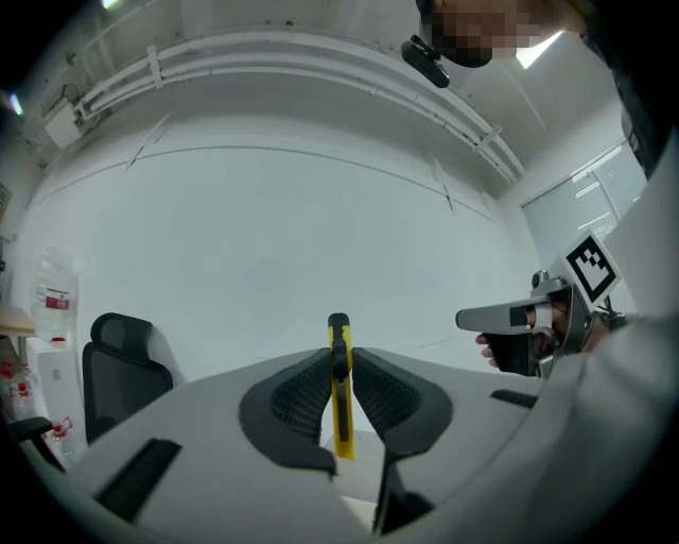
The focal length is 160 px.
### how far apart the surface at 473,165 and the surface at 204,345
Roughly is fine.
About 319 centimeters

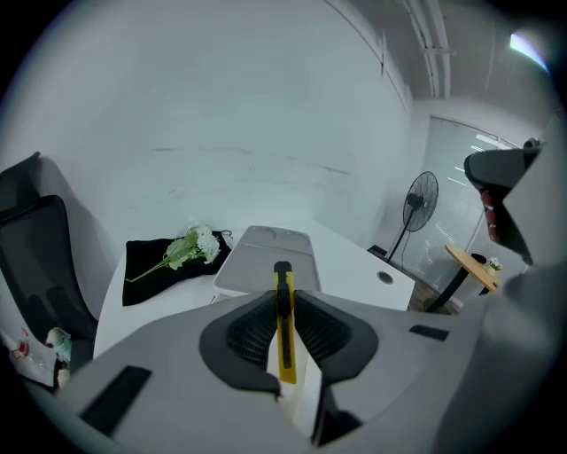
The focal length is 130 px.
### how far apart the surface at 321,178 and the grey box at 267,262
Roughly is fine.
About 58 centimeters

